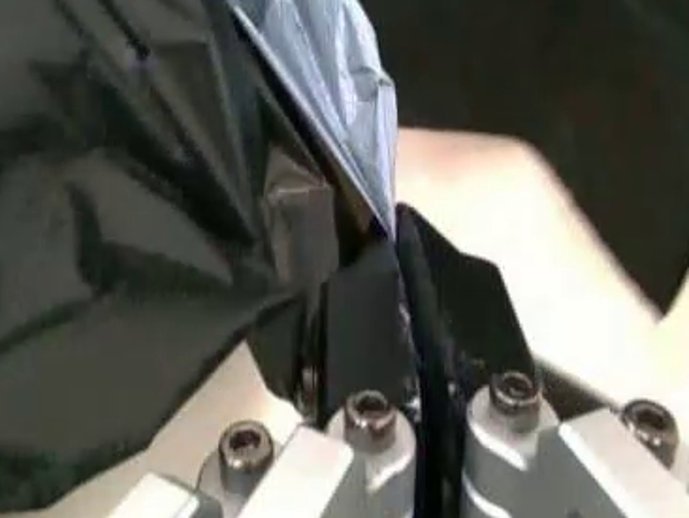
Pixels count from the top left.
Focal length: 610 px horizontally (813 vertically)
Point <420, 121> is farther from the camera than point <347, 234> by 29cm.
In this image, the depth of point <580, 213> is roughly 39cm.
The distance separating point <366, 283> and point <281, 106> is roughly 3cm.
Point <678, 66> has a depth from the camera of 28cm.
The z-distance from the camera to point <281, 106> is 13cm.
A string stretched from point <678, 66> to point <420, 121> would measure 17cm.
